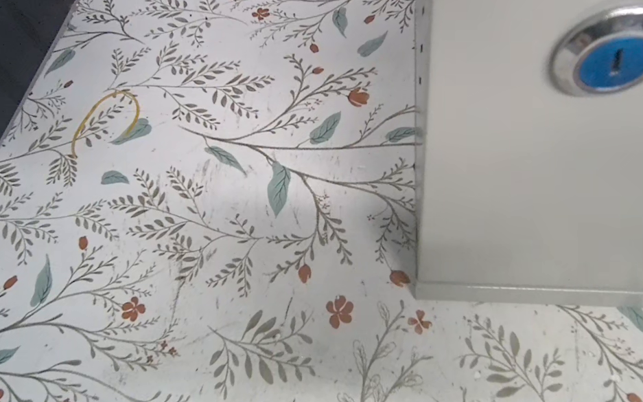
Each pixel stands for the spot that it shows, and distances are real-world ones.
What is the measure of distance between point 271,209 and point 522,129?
0.647 ft

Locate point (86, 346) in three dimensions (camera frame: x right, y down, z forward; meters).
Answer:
(-0.140, 0.081, 0.284)

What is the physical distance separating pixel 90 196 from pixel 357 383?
225mm

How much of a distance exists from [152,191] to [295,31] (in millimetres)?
168

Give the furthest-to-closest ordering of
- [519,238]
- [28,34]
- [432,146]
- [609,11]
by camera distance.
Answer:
1. [28,34]
2. [519,238]
3. [432,146]
4. [609,11]

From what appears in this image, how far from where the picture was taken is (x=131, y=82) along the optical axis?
38.4 cm

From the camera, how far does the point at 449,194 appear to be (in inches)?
6.64

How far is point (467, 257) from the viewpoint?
0.702 feet

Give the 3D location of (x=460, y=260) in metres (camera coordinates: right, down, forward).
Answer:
(0.066, 0.026, 0.219)

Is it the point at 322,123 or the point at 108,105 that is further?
the point at 108,105

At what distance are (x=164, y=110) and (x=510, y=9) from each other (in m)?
0.31

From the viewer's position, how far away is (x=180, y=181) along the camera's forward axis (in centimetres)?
33.0

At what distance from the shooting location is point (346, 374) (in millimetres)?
252

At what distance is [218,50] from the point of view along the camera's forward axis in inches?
15.22

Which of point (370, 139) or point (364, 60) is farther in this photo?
point (364, 60)

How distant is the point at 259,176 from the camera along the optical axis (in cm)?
32.1

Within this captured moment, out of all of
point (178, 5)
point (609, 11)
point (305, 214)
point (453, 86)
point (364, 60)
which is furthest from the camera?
point (178, 5)

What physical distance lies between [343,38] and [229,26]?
0.334 ft

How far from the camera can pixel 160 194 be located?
1.075ft

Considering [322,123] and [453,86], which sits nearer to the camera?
[453,86]

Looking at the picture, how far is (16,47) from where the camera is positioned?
0.46 m

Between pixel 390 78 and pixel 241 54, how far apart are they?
12.6cm

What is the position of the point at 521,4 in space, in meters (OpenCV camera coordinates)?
(0.044, -0.041, 0.100)
